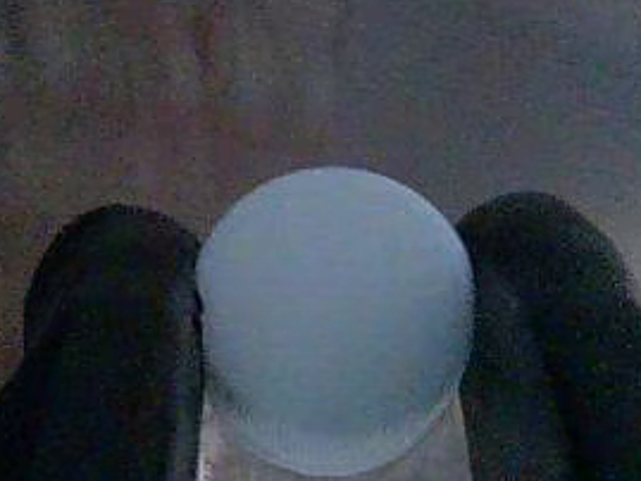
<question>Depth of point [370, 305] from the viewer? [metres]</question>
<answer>0.090 m</answer>
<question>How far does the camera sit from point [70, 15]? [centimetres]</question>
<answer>63.5 cm</answer>
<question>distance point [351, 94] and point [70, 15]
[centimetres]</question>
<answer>19.5 cm</answer>
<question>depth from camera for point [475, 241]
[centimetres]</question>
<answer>9.4 cm</answer>
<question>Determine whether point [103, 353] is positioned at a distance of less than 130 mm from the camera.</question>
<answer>yes</answer>
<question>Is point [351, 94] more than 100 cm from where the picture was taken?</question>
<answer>no</answer>
